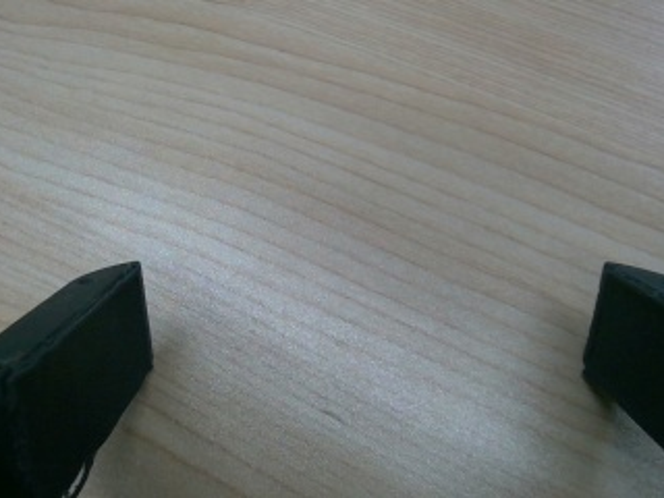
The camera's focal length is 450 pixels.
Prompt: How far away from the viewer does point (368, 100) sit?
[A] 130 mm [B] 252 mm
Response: A

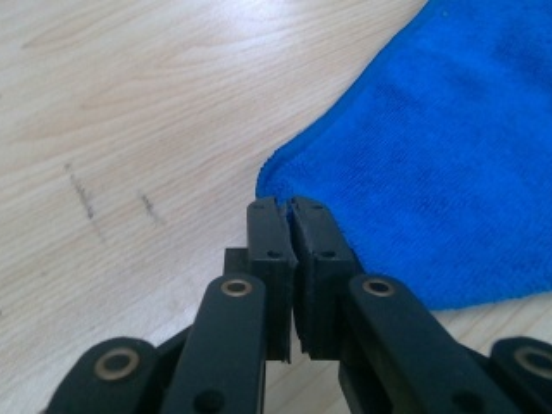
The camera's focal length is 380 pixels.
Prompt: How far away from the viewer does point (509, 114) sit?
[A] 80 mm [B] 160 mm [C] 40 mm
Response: B

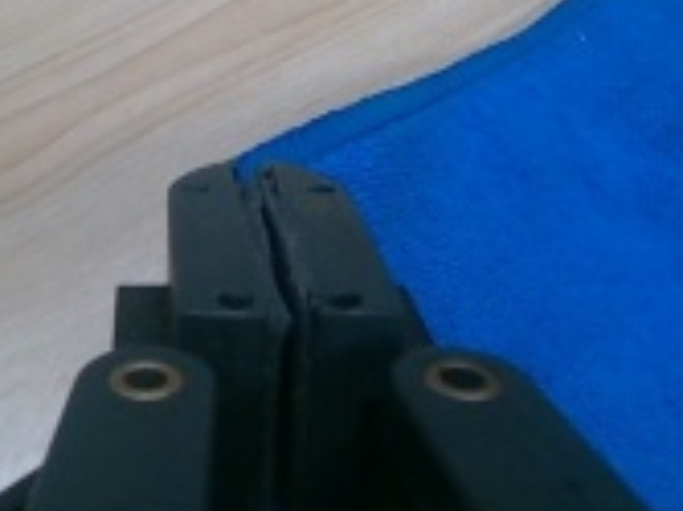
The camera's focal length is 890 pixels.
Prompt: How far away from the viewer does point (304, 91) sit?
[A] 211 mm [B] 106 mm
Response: A

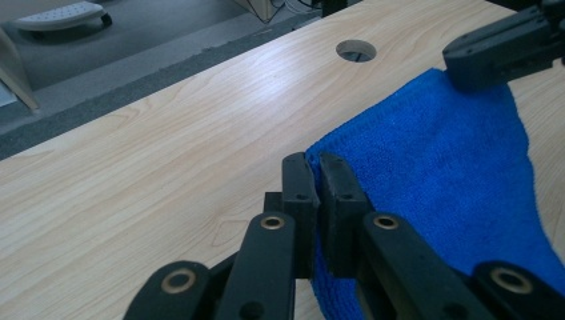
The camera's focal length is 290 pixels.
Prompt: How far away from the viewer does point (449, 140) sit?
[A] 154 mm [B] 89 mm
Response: A

